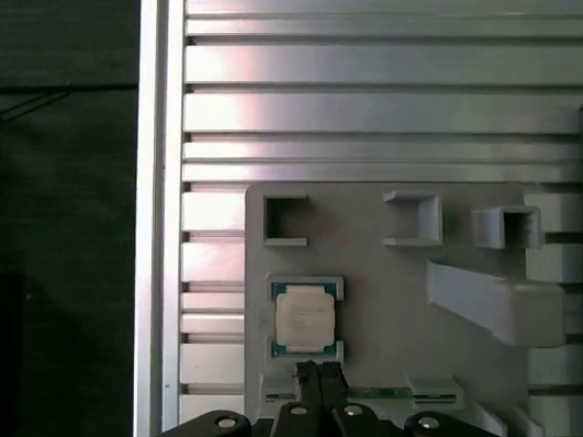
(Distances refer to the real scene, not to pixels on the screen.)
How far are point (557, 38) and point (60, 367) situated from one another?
1.30m

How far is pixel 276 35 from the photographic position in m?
0.35

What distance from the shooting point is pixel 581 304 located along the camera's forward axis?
341mm

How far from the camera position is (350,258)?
338mm

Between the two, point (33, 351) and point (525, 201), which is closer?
point (525, 201)

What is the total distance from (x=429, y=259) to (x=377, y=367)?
9.2cm

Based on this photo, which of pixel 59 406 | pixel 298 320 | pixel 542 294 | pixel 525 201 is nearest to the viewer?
pixel 542 294

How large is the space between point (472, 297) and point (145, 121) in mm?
272

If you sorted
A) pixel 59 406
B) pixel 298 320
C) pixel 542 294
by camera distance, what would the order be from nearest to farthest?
pixel 542 294 → pixel 298 320 → pixel 59 406

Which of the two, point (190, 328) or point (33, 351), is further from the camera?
point (33, 351)

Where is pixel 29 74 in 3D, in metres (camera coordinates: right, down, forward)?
(-0.752, -0.414, 1.224)

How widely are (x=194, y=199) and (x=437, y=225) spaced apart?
18.5 centimetres

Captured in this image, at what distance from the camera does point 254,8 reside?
13.81 inches

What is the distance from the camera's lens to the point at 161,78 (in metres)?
0.35

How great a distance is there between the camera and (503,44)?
0.35 m

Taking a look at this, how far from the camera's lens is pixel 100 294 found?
1.18 metres

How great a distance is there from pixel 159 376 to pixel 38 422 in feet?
3.59

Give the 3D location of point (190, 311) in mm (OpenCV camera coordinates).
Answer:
(-80, 74, 348)

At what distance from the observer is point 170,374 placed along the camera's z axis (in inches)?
13.52

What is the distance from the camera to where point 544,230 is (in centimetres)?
34.2

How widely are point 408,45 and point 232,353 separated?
283 mm

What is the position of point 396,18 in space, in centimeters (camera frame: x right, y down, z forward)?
(8.6, -16.4, 35.1)

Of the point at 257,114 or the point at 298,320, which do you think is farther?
the point at 257,114
